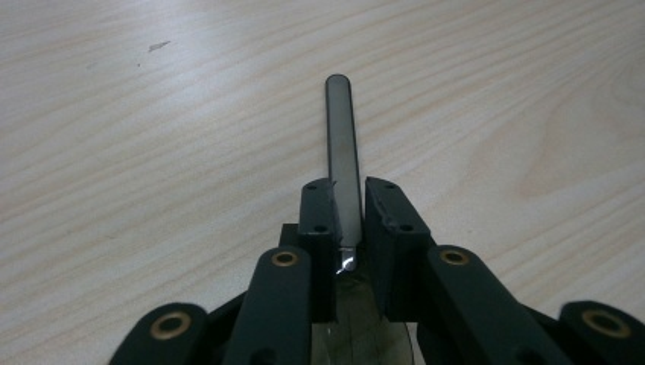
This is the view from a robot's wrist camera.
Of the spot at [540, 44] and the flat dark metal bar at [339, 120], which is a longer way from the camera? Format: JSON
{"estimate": "spot at [540, 44]"}

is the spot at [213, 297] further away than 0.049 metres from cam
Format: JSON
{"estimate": true}

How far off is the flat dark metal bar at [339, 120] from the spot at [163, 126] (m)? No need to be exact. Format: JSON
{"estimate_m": 0.07}

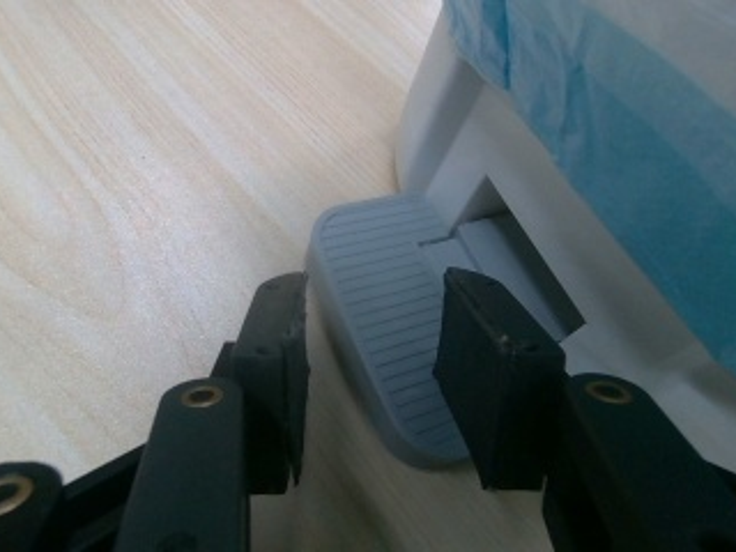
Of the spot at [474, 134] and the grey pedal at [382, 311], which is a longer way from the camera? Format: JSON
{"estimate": "spot at [474, 134]"}

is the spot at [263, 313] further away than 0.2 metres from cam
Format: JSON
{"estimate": false}

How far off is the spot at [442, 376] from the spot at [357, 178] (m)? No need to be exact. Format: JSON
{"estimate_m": 0.08}

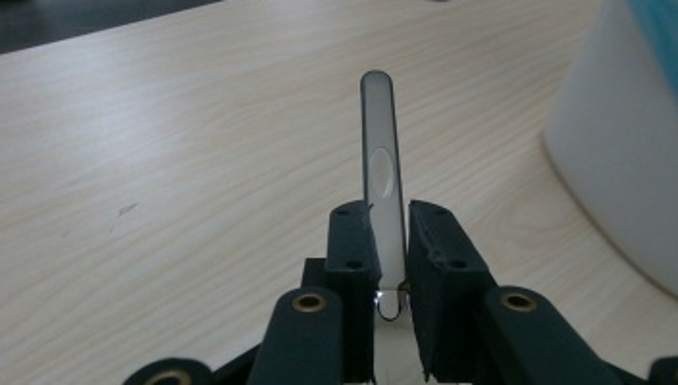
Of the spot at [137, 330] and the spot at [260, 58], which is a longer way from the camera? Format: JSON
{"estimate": "spot at [260, 58]"}

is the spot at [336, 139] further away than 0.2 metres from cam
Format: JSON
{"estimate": true}

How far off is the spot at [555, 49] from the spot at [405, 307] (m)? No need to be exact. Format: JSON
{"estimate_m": 0.38}

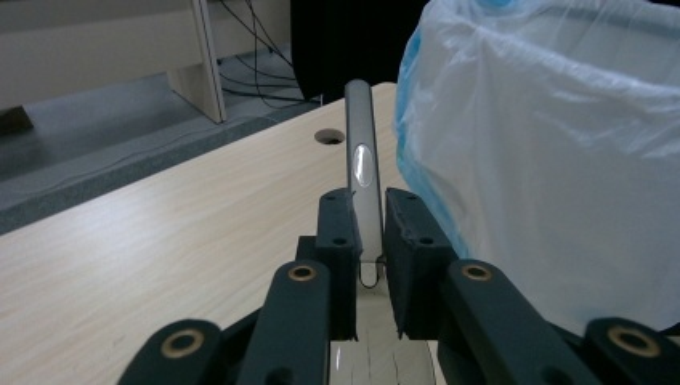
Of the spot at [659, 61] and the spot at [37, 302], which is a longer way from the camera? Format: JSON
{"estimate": "spot at [37, 302]"}

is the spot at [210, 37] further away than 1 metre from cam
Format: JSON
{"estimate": true}

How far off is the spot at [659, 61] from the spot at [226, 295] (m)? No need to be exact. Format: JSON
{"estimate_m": 0.41}

